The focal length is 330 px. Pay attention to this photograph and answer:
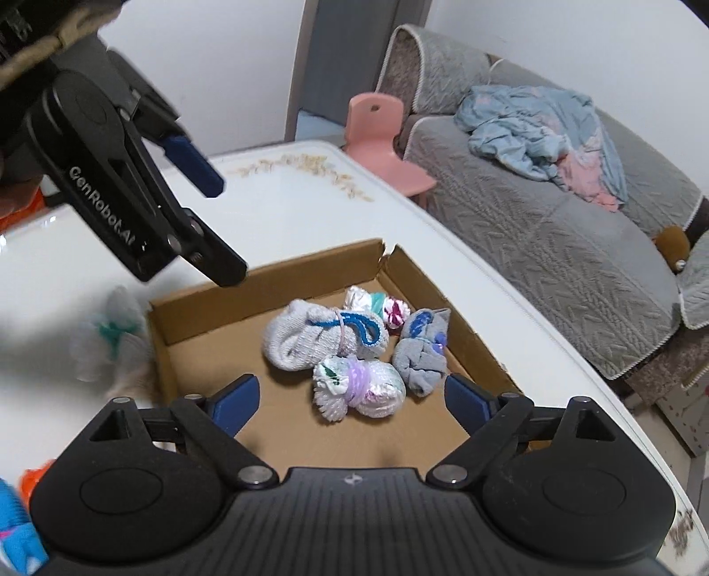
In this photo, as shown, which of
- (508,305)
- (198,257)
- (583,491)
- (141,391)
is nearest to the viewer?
(583,491)

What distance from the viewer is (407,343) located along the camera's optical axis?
28.6cm

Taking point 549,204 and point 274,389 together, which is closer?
point 274,389

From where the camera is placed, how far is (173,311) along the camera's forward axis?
0.828 feet

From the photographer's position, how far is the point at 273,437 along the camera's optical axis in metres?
0.24

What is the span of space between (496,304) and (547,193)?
0.73m

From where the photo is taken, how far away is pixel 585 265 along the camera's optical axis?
759 millimetres

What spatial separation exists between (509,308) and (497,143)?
0.77 metres

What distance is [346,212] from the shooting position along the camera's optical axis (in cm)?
46.3

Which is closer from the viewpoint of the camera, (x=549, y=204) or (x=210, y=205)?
(x=210, y=205)

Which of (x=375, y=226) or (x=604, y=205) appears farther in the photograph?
(x=604, y=205)

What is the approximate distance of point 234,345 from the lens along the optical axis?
289 mm

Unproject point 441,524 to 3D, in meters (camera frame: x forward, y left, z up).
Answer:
(0.044, -0.013, -0.035)

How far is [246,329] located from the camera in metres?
0.30

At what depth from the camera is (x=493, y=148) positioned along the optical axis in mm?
901

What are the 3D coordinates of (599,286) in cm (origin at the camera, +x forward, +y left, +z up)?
(74.7, -68.1, 6.6)

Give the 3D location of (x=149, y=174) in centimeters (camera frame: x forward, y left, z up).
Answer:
(10.1, 8.3, 5.3)

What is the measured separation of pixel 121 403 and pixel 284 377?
0.21m

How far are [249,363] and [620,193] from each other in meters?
1.36

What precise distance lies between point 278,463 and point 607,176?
1.39 meters

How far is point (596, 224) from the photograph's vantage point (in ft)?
2.73

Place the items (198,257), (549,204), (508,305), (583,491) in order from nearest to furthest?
1. (583,491)
2. (198,257)
3. (508,305)
4. (549,204)

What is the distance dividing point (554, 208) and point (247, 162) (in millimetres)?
839
